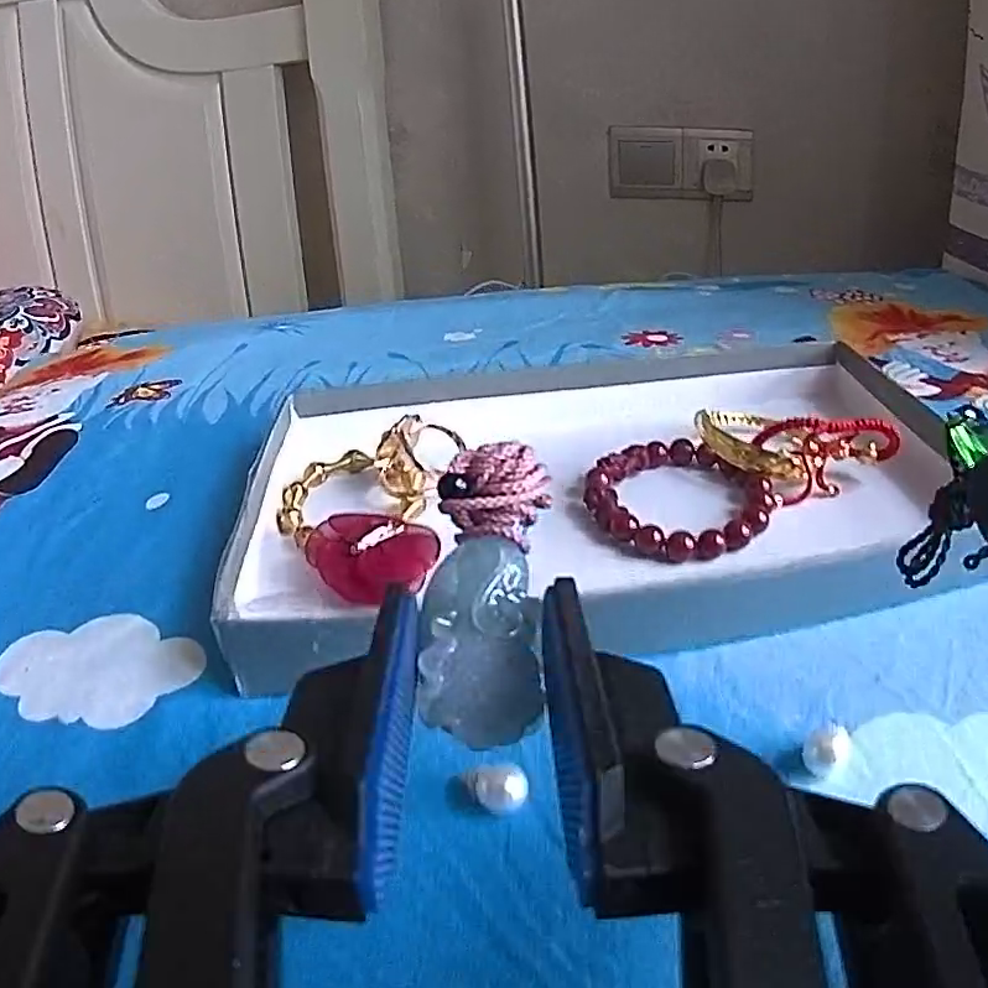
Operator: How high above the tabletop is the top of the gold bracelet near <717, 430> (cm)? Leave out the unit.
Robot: 2.4
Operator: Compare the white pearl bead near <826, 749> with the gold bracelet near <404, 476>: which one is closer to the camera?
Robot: white pearl bead
